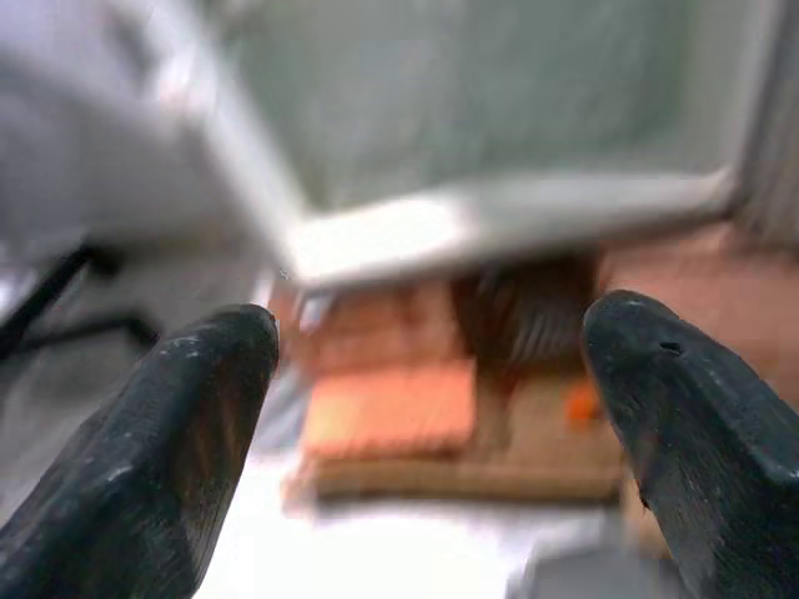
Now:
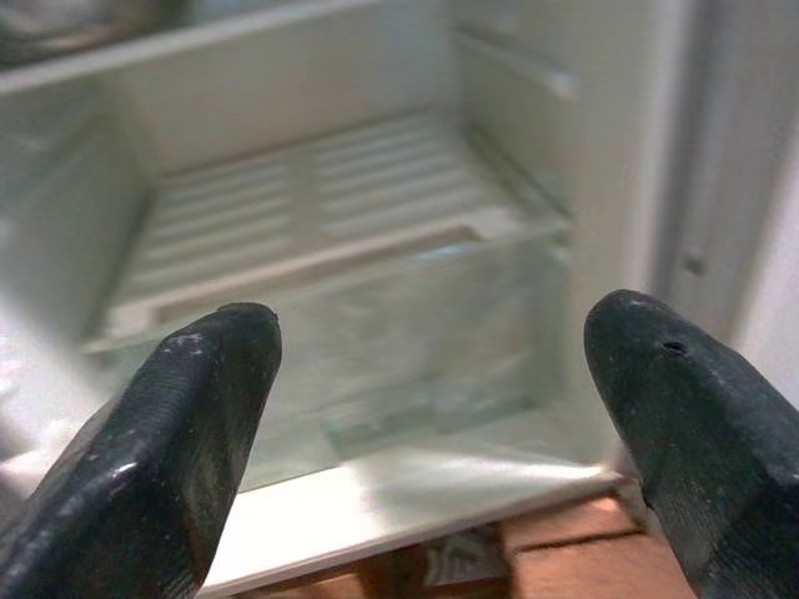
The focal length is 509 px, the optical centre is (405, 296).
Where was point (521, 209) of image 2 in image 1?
out of view
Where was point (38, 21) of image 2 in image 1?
out of view
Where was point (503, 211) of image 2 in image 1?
out of view
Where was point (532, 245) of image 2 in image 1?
out of view
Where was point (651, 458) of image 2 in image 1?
on the gripper
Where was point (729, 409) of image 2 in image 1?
on the gripper
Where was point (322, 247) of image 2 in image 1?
out of view
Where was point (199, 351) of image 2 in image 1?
on the gripper
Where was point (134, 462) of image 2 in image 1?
on the gripper
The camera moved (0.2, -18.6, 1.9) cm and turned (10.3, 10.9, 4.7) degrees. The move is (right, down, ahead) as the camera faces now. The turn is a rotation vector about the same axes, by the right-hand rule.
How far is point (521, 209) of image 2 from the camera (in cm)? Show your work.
Same point in image 1: out of view, so can't triangulate
Depth ≈ 37.7 cm
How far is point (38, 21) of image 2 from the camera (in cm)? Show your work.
Same point in image 1: out of view, so can't triangulate
Depth ≈ 27.0 cm
